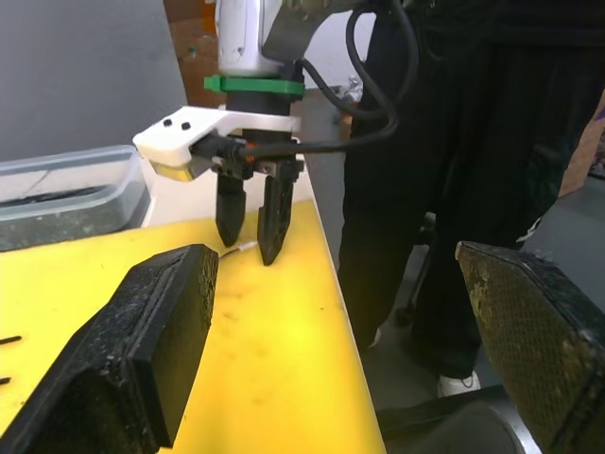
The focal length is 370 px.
Input: How far away does pixel (163, 34) sit from the point where this was shot?
1) 51.5 cm 2) 85.2 cm
Output: 2
Input: What's the 3D distance pixel (28, 381) to pixel (163, 34)?
1) 46.6 cm 2) 84.6 cm
Output: 2
Input: Camera-wise, pixel (535, 202) or pixel (561, 86), which is closer?
1) pixel (561, 86) 2) pixel (535, 202)
Output: 1
Input: Estimate the camera's range to pixel (518, 274).
1) 15.2 cm 2) 7.5 cm 3) 30.7 cm
Output: 2
